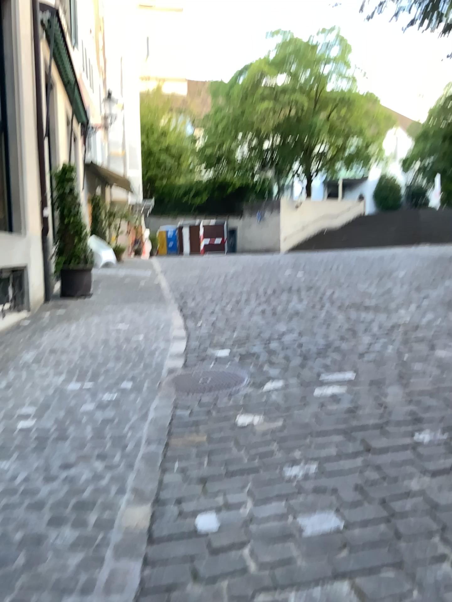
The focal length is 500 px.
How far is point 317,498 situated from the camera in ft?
7.69

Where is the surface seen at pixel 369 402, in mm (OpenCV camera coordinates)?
(1027, 766, 3549)

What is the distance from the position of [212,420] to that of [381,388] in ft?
4.50

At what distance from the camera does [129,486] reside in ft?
8.20

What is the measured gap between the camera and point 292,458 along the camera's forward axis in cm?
276

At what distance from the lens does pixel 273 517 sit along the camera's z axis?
2.20 meters

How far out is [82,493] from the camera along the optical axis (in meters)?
2.42

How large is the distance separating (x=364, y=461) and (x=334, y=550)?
0.80 metres

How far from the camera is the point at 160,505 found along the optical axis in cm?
233

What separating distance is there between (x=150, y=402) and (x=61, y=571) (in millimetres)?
1862

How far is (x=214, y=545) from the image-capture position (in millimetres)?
2025

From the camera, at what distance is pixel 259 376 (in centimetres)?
436

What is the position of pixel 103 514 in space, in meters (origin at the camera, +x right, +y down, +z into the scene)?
(-0.55, 0.99, 2.24)

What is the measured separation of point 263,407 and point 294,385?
1.77 ft

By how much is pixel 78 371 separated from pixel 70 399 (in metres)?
0.69

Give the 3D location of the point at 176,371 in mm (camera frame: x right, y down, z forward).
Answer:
(-445, 709, 4586)

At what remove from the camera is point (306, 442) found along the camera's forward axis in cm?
296
